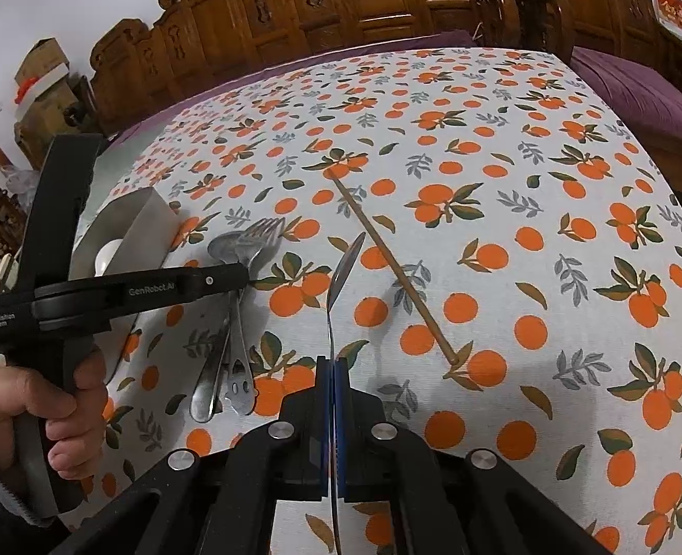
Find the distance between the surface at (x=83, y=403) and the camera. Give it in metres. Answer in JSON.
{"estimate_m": 0.122}
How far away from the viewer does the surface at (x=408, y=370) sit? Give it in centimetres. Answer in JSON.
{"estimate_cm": 16.7}
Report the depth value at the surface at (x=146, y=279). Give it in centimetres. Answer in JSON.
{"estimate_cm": 12.6}
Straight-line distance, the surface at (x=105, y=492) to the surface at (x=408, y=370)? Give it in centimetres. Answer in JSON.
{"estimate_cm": 25.4}
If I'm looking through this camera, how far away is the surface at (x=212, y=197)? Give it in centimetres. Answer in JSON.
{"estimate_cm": 33.0}
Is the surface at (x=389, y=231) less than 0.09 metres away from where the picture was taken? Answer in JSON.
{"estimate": false}
